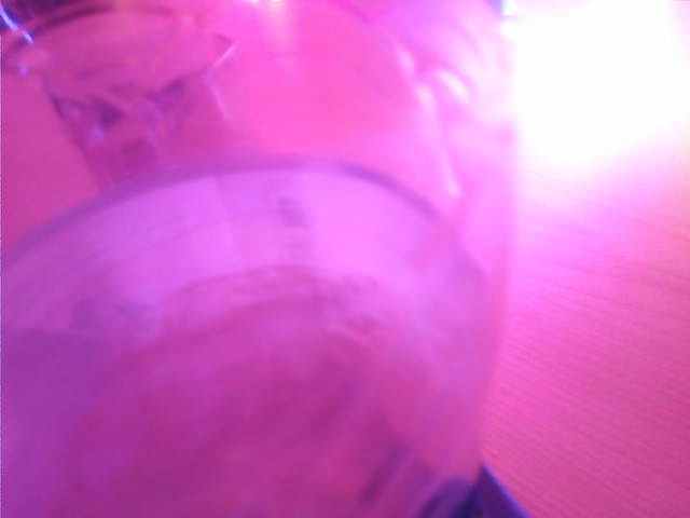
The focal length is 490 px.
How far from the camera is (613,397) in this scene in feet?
0.587

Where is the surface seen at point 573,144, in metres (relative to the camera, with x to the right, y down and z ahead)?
(0.140, -0.071, 0.310)

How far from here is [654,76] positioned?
36.7 cm

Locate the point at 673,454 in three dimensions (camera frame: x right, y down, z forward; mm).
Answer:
(106, 65, 161)

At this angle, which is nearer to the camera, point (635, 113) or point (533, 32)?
point (635, 113)

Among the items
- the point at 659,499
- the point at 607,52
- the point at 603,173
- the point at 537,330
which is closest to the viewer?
the point at 659,499

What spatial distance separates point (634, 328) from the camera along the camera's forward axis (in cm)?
20.0

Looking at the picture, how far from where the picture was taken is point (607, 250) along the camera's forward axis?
236mm

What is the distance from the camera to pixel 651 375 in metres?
0.184

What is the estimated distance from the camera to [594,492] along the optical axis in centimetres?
15.6

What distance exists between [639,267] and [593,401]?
0.263 ft

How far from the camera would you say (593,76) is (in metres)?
0.380

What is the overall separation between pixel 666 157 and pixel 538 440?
0.208 metres

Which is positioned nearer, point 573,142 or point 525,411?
point 525,411

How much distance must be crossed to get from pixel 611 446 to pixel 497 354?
5.0 centimetres

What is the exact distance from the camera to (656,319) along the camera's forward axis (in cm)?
20.2

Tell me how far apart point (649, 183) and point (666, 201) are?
1.7 cm

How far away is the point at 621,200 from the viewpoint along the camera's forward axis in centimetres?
26.3

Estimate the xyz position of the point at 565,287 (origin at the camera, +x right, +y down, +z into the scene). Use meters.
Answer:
(0.096, 0.014, 0.221)

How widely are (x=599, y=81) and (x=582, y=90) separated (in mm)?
20

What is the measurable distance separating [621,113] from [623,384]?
222 millimetres

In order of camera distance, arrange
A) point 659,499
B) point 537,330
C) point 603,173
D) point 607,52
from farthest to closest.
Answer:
1. point 607,52
2. point 603,173
3. point 537,330
4. point 659,499

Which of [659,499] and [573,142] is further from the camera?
[573,142]
